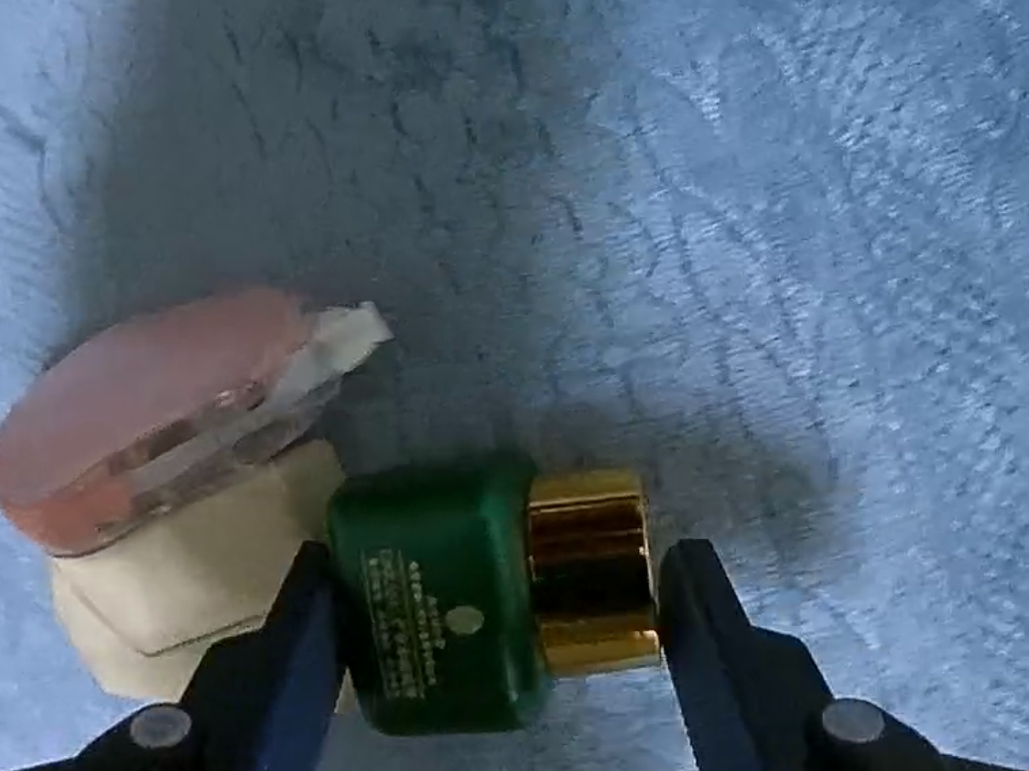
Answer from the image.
<question>To grasp the gold cap, what opening width is needed? Use millimeters.</question>
<answer>15</answer>
<question>In the real world, how wide is the green bottle? Use millimeters.</question>
<answer>40</answer>
<question>How far is it from the gold cap @ (591, 566) over to the green bottle @ (485, 578)? Use millimeters.</question>
<answer>14</answer>
<question>I'm curious how long the gold cap is. Use millimeters.</question>
<answer>26</answer>
<question>Could you estimate how far the green bottle is from the camera? Use millimeters.</question>
<answer>98</answer>
